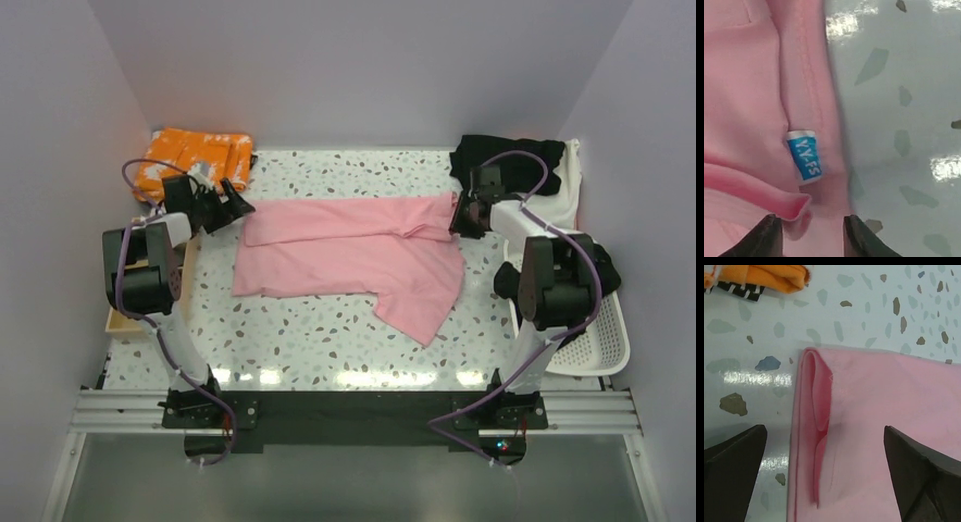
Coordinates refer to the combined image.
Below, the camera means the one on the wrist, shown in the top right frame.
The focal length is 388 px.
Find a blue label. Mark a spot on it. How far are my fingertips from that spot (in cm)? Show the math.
Where the fingertips would meet: at (811, 223), depth ≈ 14.9 cm
Blue label: at (804, 154), depth ≈ 16.9 cm
Forward = object depth - fingertip depth = 16.9 - 14.9 = 2.0 cm
Right of the fingertips ≈ -0.3 cm
Down from the fingertips ≈ -2.8 cm
Straight-line distance = √(forward² + right² + down²) = √(2.0² + (-0.3)² + (-2.8)²) = 3.5 cm
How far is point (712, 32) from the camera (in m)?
0.154
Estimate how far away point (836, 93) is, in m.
0.167
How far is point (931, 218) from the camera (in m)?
0.178
